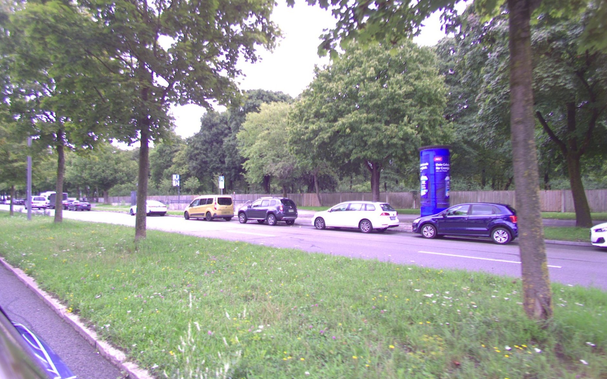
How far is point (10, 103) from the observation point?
42.9 ft

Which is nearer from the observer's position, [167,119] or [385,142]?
[167,119]

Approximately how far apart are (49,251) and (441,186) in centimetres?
1521

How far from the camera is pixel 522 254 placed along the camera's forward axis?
909 cm

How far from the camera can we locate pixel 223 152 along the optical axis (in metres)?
54.6

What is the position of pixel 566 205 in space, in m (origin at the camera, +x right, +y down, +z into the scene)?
(21.56, 1.25, 26.77)

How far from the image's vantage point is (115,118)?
30.4ft

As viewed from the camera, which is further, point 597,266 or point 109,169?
point 109,169

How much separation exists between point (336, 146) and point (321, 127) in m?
1.58

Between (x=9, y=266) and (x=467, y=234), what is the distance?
1316 centimetres

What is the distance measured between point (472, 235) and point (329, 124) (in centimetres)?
1536

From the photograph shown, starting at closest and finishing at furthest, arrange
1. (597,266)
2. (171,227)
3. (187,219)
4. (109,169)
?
(597,266) → (171,227) → (187,219) → (109,169)

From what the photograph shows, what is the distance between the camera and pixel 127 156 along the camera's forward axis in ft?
200

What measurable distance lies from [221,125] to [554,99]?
56.8m

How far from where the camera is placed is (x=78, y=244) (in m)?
8.37

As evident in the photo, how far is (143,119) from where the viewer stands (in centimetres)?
804

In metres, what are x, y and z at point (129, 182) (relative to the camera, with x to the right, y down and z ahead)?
(-32.72, -1.30, 60.63)

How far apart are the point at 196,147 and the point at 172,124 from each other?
181 ft

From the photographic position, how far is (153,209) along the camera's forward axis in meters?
29.6

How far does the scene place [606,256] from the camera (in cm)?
884

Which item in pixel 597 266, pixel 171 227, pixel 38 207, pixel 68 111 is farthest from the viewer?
pixel 38 207

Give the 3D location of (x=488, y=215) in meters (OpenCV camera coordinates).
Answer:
(6.60, 0.91, 11.62)

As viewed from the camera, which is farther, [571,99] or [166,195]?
[166,195]
